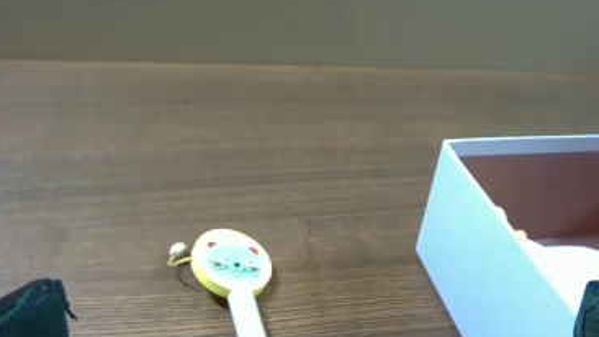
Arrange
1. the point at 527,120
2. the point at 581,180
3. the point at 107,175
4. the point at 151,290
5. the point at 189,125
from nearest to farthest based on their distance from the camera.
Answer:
1. the point at 151,290
2. the point at 581,180
3. the point at 107,175
4. the point at 189,125
5. the point at 527,120

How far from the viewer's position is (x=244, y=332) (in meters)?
0.292

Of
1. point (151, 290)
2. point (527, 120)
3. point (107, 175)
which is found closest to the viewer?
point (151, 290)

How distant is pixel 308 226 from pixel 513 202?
149 millimetres

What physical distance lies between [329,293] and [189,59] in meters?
0.367

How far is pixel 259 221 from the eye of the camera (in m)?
0.391

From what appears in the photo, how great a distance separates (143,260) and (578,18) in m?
0.599

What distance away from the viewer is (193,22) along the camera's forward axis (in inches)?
22.94

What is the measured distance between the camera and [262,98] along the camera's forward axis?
549mm

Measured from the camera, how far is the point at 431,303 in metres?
0.339

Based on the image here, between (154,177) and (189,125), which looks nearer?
(154,177)

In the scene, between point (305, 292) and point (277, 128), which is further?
point (277, 128)

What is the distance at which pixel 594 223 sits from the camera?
1.309 ft

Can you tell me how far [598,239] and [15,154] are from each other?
46.2 cm

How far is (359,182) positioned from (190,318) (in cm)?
18.3

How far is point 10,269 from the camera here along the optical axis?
1.102 feet

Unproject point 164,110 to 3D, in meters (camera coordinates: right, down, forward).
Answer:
(-0.129, -0.056, 0.512)

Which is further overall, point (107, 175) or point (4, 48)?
point (4, 48)

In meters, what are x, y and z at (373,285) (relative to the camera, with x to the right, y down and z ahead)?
(0.048, 0.075, 0.348)

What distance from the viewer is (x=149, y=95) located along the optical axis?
0.535 m

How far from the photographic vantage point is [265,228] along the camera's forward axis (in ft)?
1.264

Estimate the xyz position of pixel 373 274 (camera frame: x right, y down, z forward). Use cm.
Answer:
(4.9, 6.9, 35.7)

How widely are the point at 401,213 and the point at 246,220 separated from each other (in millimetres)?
119
